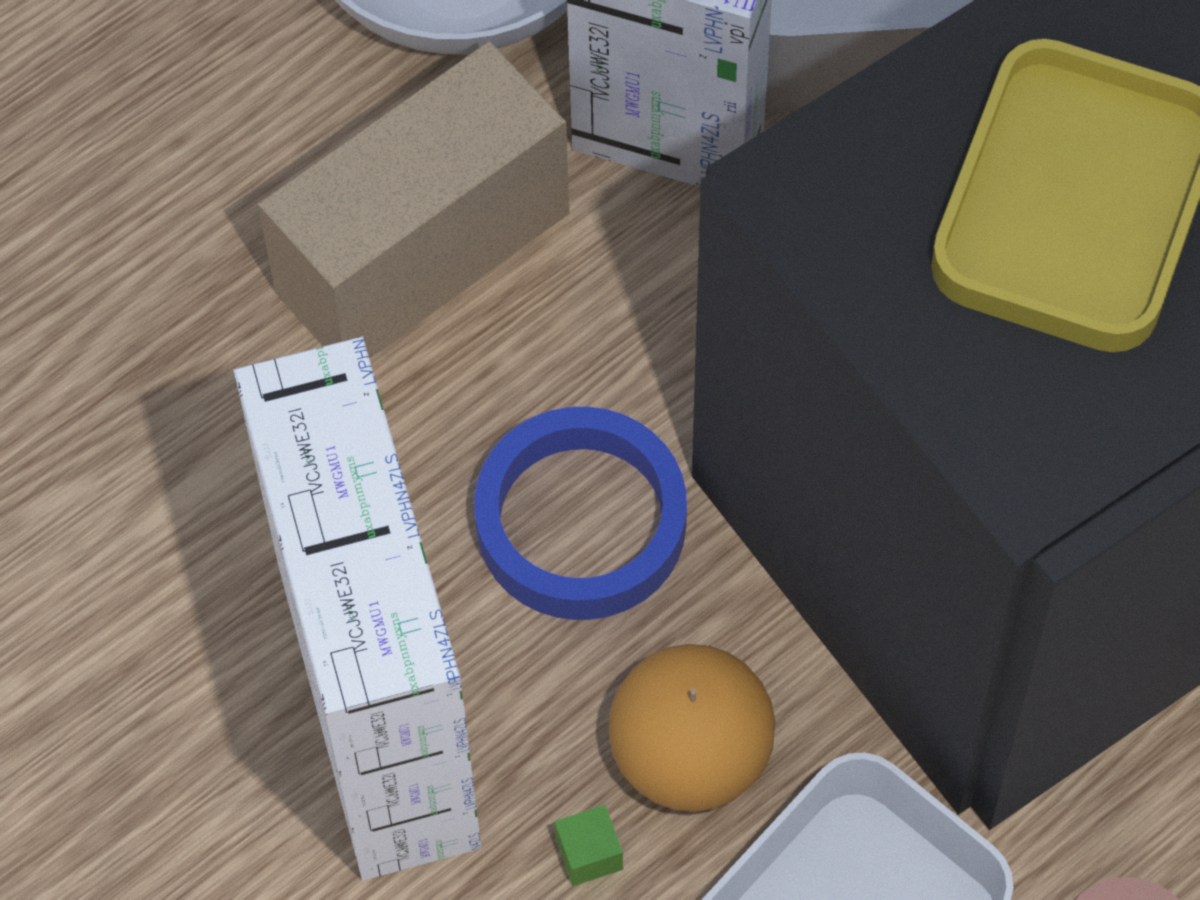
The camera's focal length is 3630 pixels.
From where this photo was taken, how far away is point x=546, y=593, in feet? Digits only.
5.4

Quick one: depth of point x=151, y=192, in feet? Digits only.
5.8

Using depth, how far is the tray at x=1074, y=196 from point x=418, y=797, in feet? Digits only.
1.2

Compute the depth of the box at x=362, y=606 in camera coordinates. Give it in feet. Digits only.
4.8

